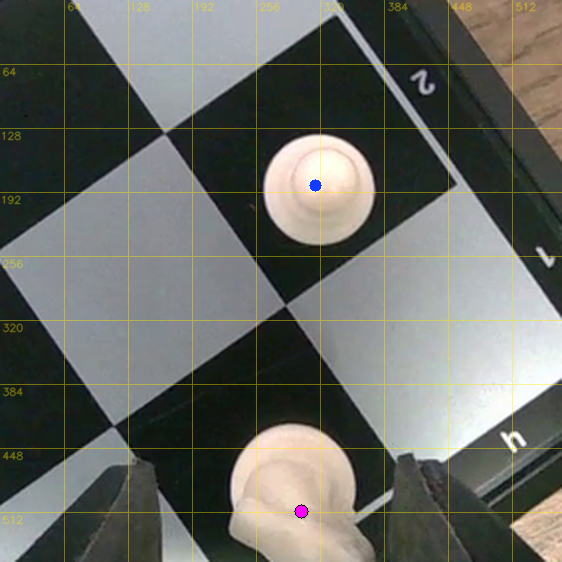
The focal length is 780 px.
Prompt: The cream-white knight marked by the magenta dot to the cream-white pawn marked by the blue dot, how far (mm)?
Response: 40 mm

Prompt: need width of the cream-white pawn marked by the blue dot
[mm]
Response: 16 mm

